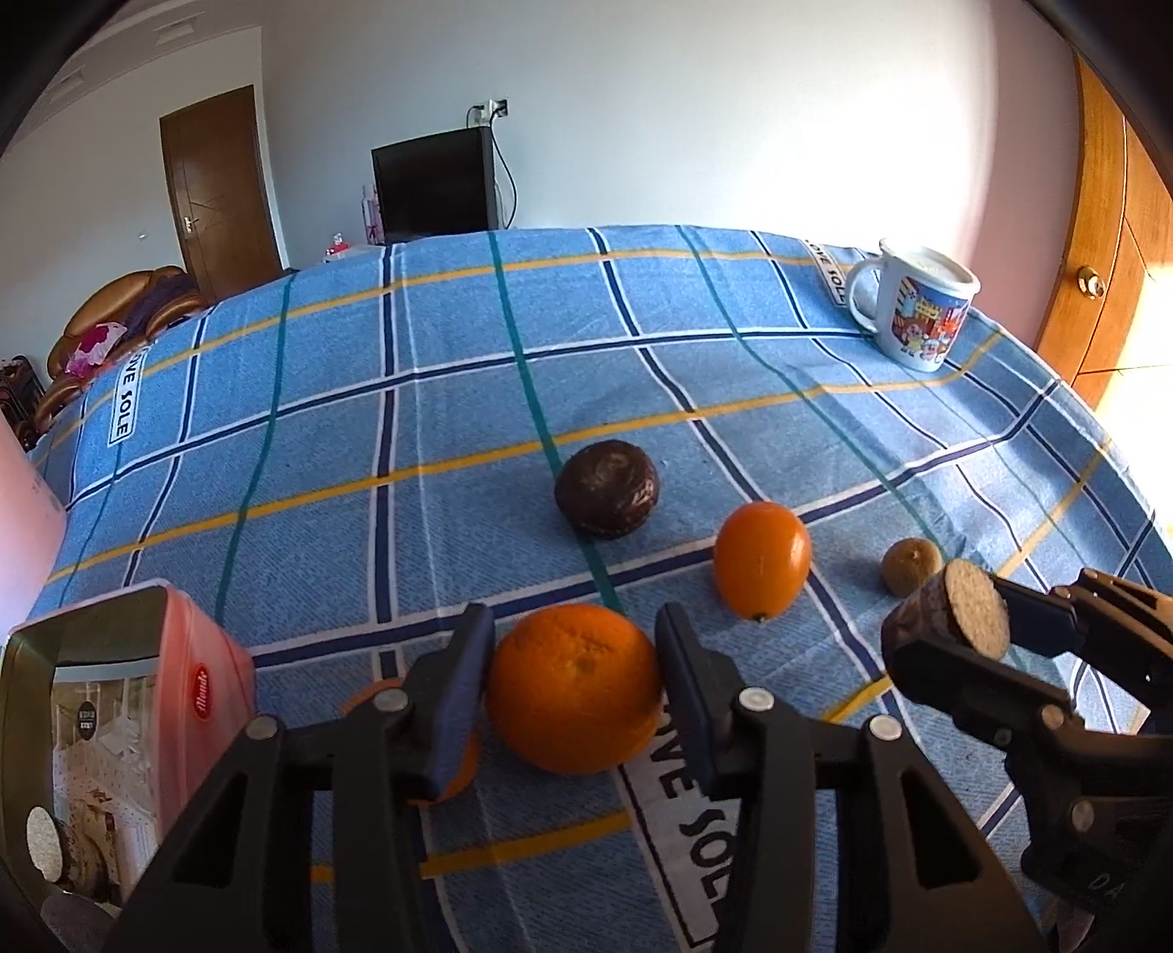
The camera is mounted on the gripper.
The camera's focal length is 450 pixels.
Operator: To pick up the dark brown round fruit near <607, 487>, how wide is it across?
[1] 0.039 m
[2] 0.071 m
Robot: [1]
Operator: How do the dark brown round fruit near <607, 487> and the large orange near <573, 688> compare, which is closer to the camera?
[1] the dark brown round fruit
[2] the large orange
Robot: [2]
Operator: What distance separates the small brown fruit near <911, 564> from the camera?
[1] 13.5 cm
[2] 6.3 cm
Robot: [1]
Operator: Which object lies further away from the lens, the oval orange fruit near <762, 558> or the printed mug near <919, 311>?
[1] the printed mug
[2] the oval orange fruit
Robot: [1]
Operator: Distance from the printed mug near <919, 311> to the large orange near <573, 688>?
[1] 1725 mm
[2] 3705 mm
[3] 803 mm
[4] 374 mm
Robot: [4]
